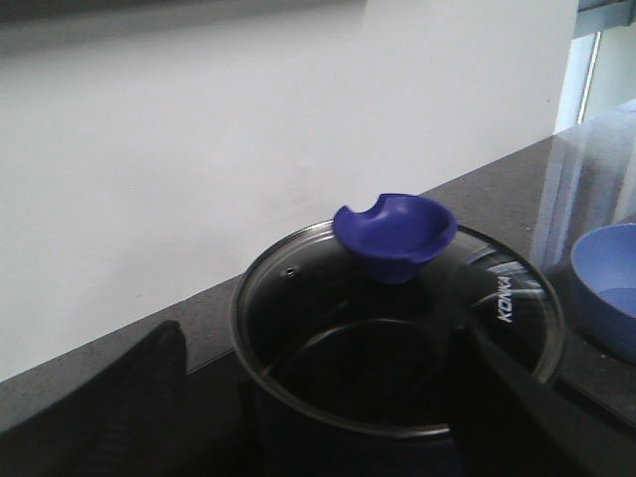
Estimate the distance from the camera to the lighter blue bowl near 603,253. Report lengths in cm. 44.7
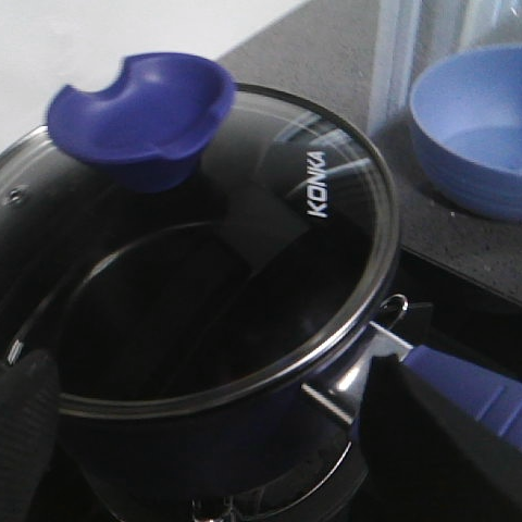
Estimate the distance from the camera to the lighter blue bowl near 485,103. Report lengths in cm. 40.6
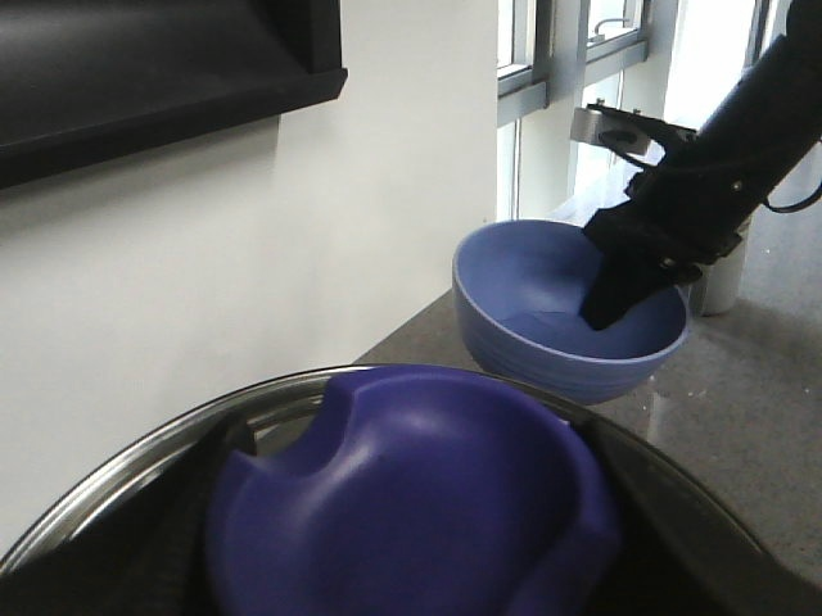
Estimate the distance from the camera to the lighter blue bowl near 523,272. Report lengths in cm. 47.2
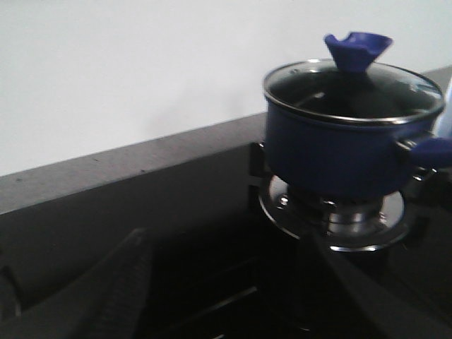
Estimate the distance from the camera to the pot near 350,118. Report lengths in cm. 27.5
